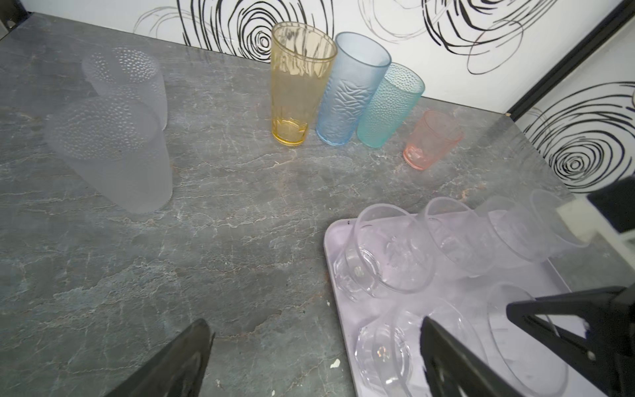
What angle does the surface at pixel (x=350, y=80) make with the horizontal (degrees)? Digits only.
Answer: 85
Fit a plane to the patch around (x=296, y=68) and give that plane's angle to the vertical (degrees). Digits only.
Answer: 10
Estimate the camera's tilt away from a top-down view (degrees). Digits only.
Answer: 37
